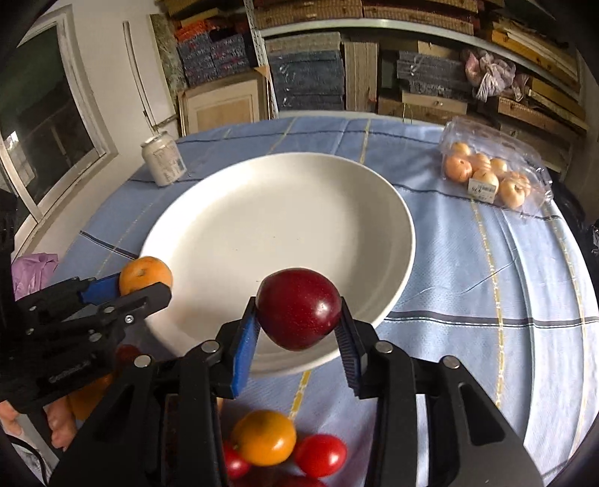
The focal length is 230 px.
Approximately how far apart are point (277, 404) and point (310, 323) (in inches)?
3.33

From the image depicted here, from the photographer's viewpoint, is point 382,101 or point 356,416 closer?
point 356,416

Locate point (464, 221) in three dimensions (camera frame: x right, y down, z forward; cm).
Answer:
(18.9, -2.8, 20.6)

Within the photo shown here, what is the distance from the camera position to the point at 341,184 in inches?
9.69

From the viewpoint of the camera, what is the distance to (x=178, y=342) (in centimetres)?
13.7

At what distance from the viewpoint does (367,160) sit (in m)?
0.308

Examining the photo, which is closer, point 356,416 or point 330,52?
point 356,416

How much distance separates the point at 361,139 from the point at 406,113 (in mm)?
846

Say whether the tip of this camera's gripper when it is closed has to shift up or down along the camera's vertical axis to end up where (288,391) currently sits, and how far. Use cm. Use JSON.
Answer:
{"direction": "down", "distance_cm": 6.3}

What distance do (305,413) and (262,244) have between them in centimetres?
15.5

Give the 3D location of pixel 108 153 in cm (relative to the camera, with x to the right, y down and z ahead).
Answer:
(-109.1, -54.5, 92.0)

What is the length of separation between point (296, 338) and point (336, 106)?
1.254 m

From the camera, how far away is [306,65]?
2.988 feet

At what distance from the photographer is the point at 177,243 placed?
228mm

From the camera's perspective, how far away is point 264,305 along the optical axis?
0.336 feet

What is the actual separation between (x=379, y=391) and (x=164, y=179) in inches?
16.57

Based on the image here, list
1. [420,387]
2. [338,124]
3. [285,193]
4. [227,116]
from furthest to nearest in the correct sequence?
[227,116]
[338,124]
[285,193]
[420,387]

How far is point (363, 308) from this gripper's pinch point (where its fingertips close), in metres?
0.046

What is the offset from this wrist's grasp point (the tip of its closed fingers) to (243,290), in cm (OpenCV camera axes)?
(-4.5, 0.1, 6.0)

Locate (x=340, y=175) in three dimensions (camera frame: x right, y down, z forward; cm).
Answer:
(5.0, -8.0, 24.9)

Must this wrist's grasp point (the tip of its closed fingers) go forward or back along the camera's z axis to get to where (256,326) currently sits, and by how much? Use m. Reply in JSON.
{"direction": "back", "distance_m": 0.023}

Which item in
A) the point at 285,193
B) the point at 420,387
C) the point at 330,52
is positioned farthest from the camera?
the point at 330,52

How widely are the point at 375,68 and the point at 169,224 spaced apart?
1.169m

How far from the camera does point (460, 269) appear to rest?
0.564ft

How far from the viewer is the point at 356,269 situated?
18.3cm

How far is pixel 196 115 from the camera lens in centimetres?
116.6
